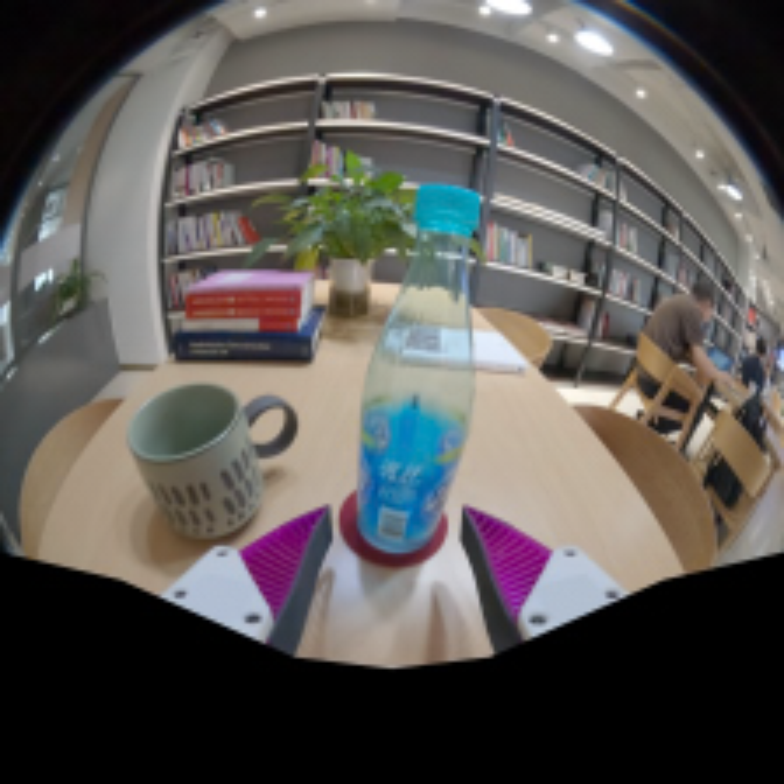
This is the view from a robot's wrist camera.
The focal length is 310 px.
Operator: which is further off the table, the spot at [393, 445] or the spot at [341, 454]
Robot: The spot at [393, 445].
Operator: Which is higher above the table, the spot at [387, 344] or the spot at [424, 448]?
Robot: The spot at [387, 344].
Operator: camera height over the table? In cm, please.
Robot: Roughly 21.2 cm.
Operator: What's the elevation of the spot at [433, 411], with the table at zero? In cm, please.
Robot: Roughly 13.2 cm.
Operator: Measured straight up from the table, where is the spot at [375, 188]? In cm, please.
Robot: Roughly 29.8 cm.
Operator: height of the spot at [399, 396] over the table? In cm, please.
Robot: Roughly 13.7 cm.
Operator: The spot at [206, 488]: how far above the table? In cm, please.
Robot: Roughly 6.6 cm.
